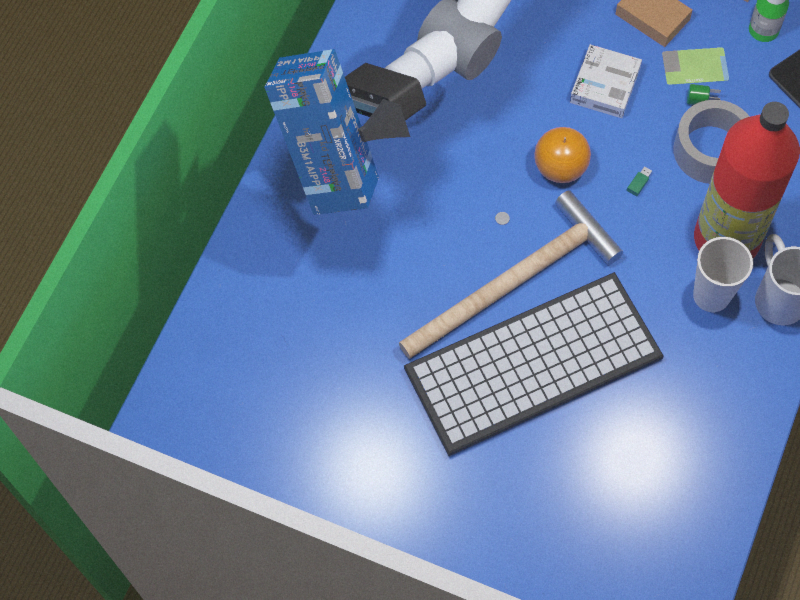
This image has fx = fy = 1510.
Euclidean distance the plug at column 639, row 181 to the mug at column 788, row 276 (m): 0.2
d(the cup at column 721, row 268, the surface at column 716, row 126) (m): 0.2
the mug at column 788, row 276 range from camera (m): 1.9
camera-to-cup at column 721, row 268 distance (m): 1.9
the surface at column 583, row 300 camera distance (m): 1.9
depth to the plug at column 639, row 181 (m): 2.0
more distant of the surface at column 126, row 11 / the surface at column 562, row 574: surface at column 126, row 11
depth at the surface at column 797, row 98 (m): 2.1
